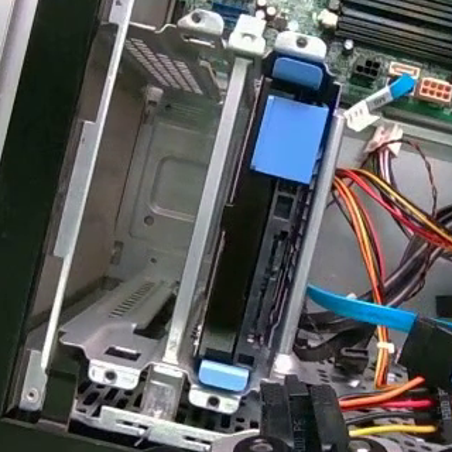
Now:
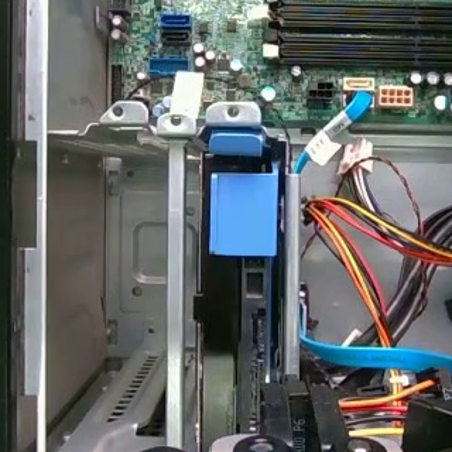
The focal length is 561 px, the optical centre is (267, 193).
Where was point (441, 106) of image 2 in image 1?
out of view
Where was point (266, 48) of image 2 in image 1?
[326, 15]
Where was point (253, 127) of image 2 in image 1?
[316, 61]
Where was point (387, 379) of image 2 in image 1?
[374, 342]
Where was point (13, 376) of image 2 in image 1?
[47, 234]
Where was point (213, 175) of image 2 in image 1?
[270, 97]
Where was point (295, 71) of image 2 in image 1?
[348, 44]
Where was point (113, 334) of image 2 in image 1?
[117, 255]
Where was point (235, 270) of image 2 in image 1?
[268, 190]
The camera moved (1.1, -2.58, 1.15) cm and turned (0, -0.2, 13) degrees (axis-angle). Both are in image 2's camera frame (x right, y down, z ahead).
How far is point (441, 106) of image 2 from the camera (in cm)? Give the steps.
Match in image 1: out of view, so can't triangulate
Depth by eye ≈ 30.8 cm
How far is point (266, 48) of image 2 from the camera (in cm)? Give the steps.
Match in image 1: (326, 15)
Lens distortion: small
With the camera's turn undone = (326, 15) rotated by (0, 0.2, -13) degrees = (286, 6)
Shift in y = 6 − 48 = -42 px
Pixels from centre = 6 − 193 = -187 px
Depth = (focal length × move down − pixels from centre × move ahead) / shift = (561 × (-2.58) − (-187) × 1.15) / (-42) = (-1447.38 − (-215.05)) / (-42) = -1232.33 / (-42) = 29.3 cm
